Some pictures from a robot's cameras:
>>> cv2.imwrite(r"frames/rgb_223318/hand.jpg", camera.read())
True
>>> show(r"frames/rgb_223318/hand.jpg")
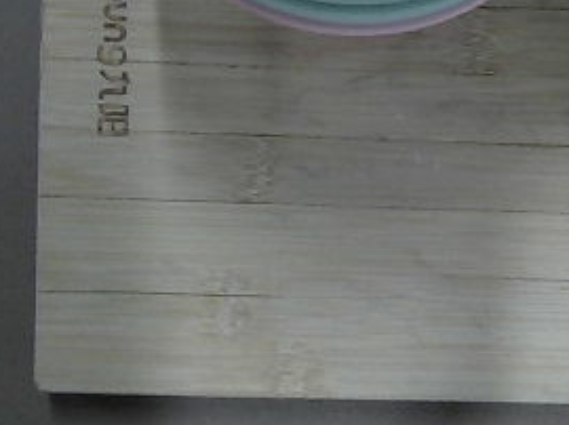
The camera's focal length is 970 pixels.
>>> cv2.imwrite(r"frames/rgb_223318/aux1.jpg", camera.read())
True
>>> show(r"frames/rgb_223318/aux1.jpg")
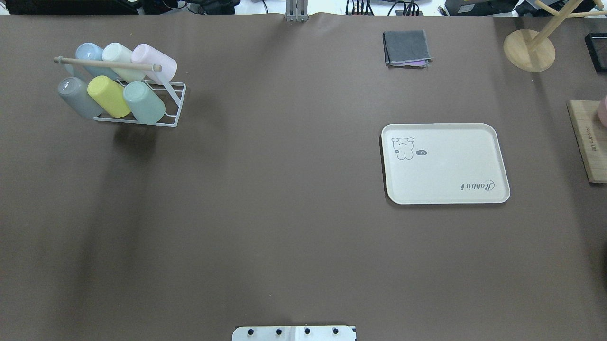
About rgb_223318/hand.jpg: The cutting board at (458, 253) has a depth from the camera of 317 mm.
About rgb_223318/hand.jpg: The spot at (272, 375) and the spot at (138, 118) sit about 95 mm from each other.
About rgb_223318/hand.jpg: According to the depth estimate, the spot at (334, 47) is 319 mm from the camera.
